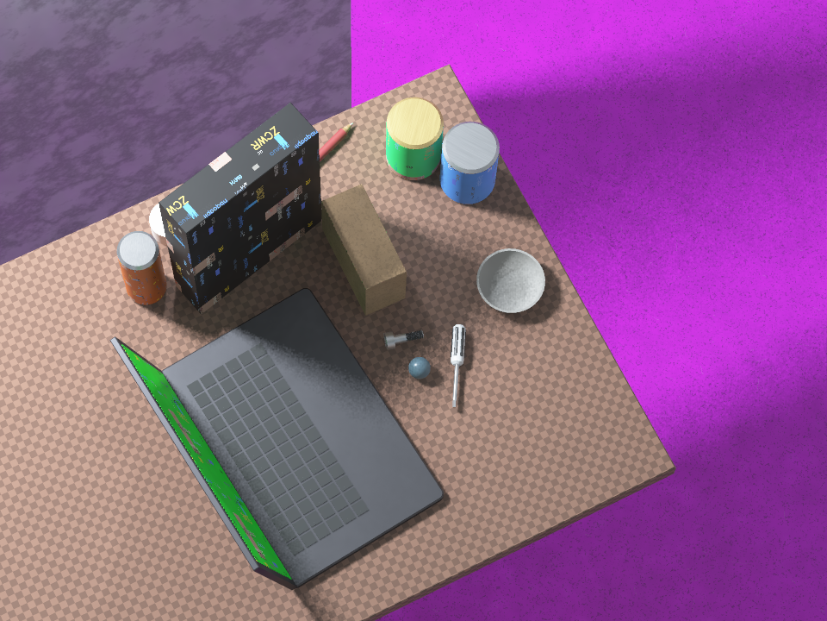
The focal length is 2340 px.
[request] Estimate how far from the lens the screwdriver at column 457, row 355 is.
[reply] 3.03 m.
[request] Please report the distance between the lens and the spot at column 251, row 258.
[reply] 3.02 m.
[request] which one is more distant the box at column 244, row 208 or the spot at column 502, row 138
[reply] The spot at column 502, row 138.
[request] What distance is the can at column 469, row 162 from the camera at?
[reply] 3.02 m.
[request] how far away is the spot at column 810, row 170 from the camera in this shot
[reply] 4.07 m.
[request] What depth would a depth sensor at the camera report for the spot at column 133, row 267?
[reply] 2.93 m.
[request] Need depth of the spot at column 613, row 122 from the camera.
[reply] 4.10 m.
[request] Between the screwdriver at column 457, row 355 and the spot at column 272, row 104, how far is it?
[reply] 0.96 m.
